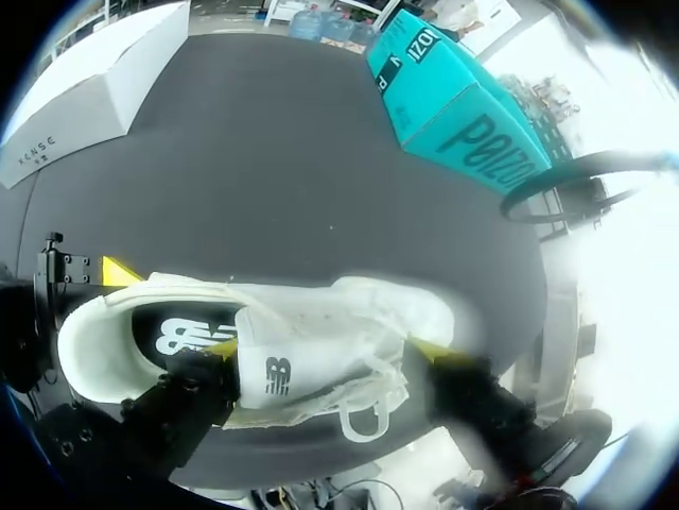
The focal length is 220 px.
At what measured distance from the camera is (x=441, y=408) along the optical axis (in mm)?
63

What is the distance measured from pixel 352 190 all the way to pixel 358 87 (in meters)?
0.219

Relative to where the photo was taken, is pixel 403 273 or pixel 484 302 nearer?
pixel 403 273

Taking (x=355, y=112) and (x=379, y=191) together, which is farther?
(x=355, y=112)

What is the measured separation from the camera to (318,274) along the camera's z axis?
20.6cm

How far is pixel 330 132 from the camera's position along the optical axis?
24.8 cm

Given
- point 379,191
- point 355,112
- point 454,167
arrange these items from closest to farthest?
point 379,191 < point 355,112 < point 454,167

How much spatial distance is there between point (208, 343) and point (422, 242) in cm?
25.0

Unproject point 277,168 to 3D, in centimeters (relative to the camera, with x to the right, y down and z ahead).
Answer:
(-5.7, -9.1, 21.2)

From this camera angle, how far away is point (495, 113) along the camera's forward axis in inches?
7.27

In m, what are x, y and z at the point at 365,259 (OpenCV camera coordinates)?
(0.033, 0.002, 0.227)

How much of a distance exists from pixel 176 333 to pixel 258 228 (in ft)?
0.376

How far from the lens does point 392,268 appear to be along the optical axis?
23.7cm

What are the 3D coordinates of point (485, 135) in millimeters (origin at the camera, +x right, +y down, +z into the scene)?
(221, -177, 232)

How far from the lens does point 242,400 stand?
7.5 cm

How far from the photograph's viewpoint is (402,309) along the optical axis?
173 mm

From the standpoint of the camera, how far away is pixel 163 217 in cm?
16.1

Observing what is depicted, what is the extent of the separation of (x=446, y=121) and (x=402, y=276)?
20.8 centimetres

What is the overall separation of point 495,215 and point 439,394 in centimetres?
44.6

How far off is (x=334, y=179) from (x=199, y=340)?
7.91 inches

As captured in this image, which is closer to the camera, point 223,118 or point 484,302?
point 223,118

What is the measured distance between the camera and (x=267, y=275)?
0.188 metres

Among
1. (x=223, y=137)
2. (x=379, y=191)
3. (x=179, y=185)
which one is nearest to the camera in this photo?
(x=179, y=185)
